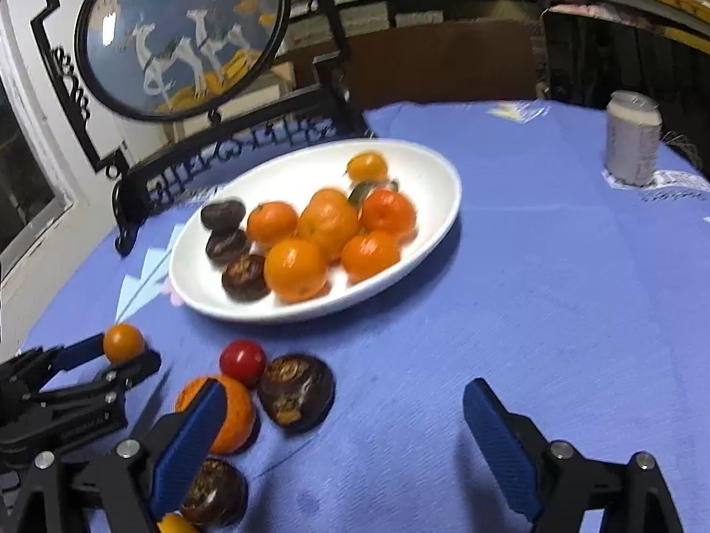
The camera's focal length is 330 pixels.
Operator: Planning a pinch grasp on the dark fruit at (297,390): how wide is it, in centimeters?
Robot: Around 4.0 cm across.
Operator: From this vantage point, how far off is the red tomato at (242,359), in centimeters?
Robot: It's about 17.9 cm away.
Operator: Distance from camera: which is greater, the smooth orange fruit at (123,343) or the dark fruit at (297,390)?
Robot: I think the smooth orange fruit.
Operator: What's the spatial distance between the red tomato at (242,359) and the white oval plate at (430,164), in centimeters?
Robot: Roughly 22.5 cm in a straight line.
